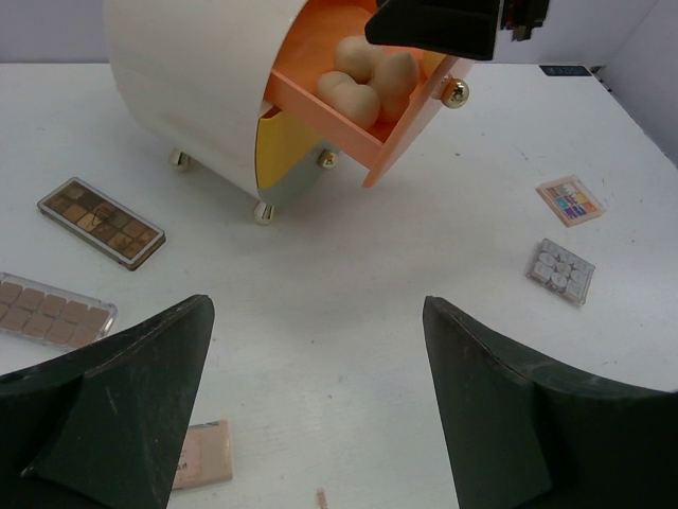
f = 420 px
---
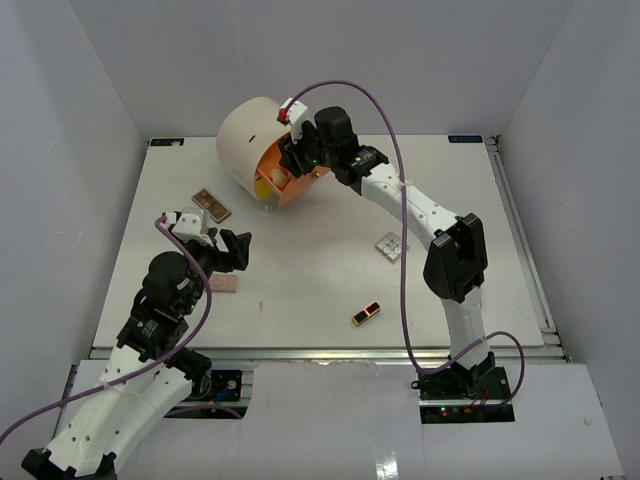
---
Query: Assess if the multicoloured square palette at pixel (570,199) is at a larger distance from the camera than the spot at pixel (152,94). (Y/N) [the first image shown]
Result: Y.
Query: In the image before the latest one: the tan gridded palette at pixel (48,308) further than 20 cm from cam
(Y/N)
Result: Y.
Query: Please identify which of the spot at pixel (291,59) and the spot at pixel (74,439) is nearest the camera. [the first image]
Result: spot at pixel (74,439)
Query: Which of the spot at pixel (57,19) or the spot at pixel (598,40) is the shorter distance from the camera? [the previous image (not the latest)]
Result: spot at pixel (57,19)
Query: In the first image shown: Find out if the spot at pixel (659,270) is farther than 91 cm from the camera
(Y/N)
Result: N.
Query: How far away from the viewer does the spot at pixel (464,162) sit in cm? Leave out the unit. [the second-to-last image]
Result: 59.3
